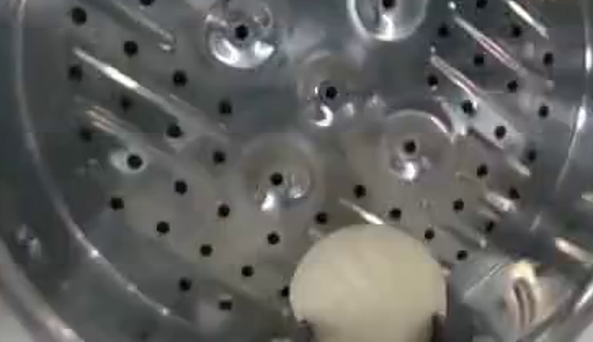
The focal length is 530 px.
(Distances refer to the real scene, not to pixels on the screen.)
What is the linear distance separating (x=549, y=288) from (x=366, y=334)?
0.394ft

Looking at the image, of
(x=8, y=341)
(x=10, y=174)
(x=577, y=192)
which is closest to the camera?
(x=10, y=174)

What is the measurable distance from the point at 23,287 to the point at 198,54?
0.123m

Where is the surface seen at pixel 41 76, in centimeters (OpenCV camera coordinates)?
(-11.2, -4.2, 25.1)

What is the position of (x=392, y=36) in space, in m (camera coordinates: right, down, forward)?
(0.048, -0.066, 0.263)

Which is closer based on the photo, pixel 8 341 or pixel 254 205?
pixel 254 205

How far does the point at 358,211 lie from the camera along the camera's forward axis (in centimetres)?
27.9

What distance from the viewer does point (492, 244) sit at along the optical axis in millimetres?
284

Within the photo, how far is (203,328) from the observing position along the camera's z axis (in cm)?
28.2

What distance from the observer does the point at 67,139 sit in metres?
0.260

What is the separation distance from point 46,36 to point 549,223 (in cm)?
25.9

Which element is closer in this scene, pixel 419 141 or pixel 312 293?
pixel 312 293

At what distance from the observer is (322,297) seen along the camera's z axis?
181mm

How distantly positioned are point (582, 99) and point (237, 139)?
0.180 m

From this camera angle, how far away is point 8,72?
9.54 inches

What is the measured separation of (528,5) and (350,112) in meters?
0.106

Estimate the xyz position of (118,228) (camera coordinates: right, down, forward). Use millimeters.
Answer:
(-87, 29, 272)

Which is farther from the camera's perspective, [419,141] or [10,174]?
[419,141]

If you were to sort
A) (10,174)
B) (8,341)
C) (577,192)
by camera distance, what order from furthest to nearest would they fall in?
(8,341), (577,192), (10,174)

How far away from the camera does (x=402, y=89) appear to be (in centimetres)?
26.8

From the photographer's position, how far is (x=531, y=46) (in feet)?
0.880

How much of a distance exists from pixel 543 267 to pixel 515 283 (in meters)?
0.017

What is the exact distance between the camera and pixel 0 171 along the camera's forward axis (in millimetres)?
227
